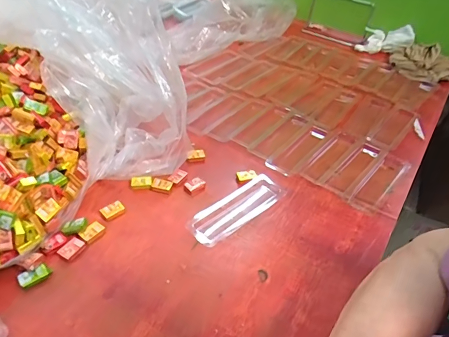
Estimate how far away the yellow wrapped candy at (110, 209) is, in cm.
44.4
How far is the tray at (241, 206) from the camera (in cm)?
45.5
